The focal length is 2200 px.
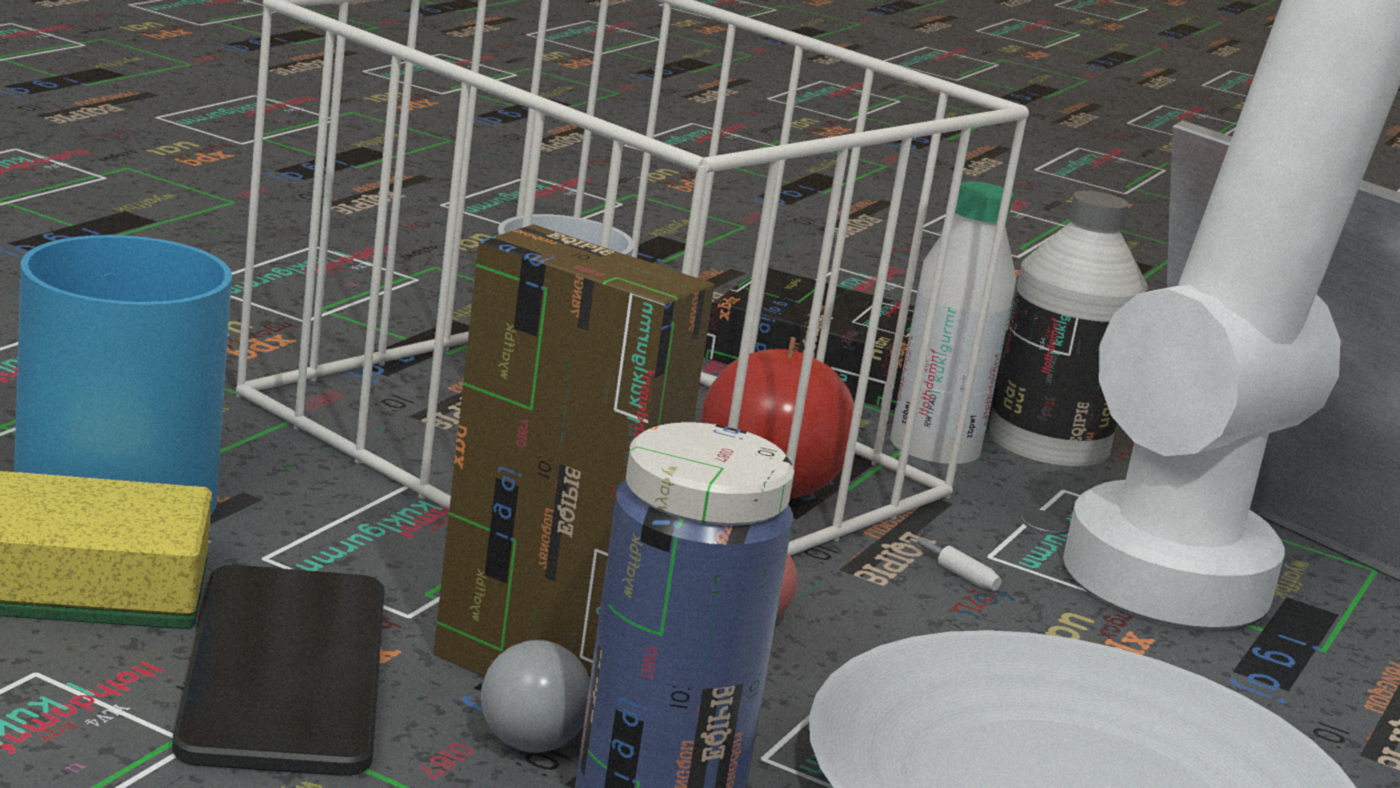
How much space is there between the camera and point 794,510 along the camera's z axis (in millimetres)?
1101

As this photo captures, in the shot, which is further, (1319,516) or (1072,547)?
(1319,516)

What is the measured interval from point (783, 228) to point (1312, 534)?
51.4 centimetres

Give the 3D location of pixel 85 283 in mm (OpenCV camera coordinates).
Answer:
(-280, -50, 1003)

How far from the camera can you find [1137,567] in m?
1.030

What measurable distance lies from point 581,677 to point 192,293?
0.295 m

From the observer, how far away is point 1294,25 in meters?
0.951

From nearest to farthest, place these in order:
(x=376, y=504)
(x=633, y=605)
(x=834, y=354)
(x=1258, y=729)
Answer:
(x=633, y=605)
(x=1258, y=729)
(x=376, y=504)
(x=834, y=354)

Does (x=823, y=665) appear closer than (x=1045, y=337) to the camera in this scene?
Yes

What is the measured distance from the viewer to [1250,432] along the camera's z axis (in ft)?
3.350

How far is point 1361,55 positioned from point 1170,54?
1.460 meters

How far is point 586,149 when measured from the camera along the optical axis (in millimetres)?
1269

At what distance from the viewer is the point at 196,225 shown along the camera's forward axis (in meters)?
1.378

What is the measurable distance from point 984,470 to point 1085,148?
2.582ft

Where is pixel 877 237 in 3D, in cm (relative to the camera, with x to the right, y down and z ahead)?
(12.7, -11.2, 156.7)

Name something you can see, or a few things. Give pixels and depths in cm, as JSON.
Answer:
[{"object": "box", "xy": [555, 432], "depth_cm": 84.9}, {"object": "mug", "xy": [122, 361], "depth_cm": 93.5}]

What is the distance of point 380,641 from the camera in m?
0.901

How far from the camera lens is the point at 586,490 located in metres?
0.848
